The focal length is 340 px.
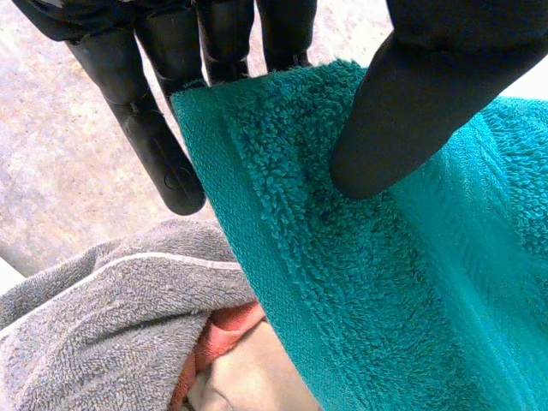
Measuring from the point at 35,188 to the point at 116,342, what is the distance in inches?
19.19

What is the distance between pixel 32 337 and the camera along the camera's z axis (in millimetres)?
263

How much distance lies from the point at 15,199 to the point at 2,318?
0.363 metres

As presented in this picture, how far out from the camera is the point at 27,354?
9.90 inches

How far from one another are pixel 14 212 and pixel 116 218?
16.5cm

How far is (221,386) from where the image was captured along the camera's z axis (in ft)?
0.930

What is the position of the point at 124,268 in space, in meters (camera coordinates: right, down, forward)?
(-0.127, 0.051, 0.282)

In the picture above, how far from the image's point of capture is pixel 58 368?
216 mm

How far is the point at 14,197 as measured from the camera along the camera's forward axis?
581 millimetres

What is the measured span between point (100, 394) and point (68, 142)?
1.678 ft

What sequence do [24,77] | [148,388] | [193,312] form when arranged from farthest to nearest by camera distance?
[24,77] > [193,312] > [148,388]

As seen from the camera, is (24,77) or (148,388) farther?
(24,77)

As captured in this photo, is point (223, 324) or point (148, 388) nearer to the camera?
point (148, 388)

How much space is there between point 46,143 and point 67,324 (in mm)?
463

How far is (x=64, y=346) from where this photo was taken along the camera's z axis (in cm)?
22.1

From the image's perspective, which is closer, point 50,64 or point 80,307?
point 80,307

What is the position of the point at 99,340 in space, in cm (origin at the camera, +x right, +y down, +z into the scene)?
(-12.2, 9.2, 23.2)

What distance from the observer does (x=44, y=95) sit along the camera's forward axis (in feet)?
1.847

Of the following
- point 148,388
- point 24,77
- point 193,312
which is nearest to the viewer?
point 148,388

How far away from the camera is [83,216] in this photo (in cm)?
62.1

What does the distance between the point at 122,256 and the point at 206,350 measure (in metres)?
0.115

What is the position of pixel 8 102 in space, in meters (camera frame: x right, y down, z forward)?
(-0.439, -0.175, 0.550)

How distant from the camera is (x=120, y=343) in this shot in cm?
23.5
